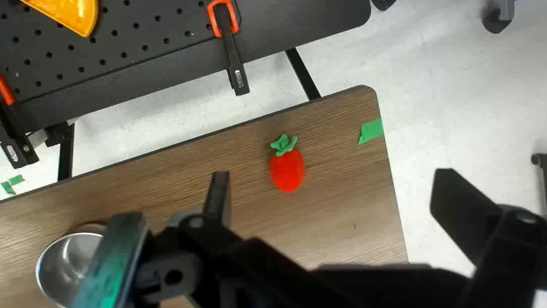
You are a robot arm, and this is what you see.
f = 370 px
Q: What is the depth value of point (x=14, y=259)?
a) 0.25m
b) 0.49m
c) 0.13m
d) 0.06m
A: b
Q: What is the depth value of point (x=415, y=85)?
a) 1.98m
b) 0.80m
c) 1.26m
d) 0.51m
A: c
Q: What is the depth value of point (x=544, y=159)?
a) 2.47m
b) 1.37m
A: b
Q: What is the depth value of point (x=43, y=242)?
a) 0.18m
b) 0.29m
c) 0.49m
A: c
Q: What is the depth value of point (x=474, y=74)?
a) 1.28m
b) 1.88m
A: a
